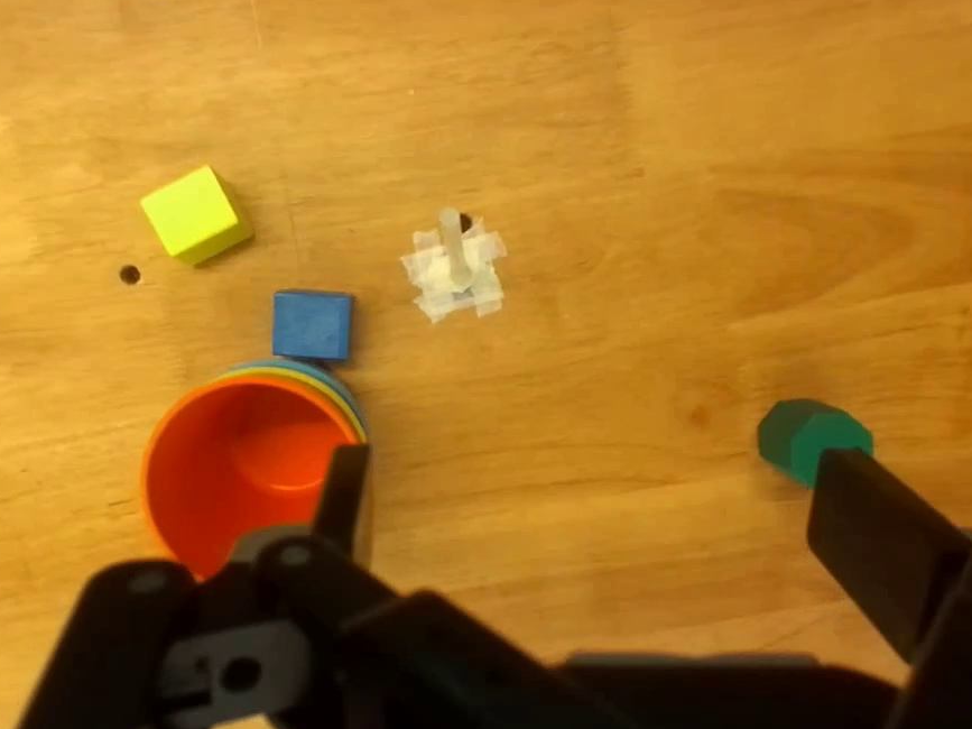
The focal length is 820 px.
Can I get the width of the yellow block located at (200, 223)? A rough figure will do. 36 mm.
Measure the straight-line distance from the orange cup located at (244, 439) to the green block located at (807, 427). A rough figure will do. 258 mm.
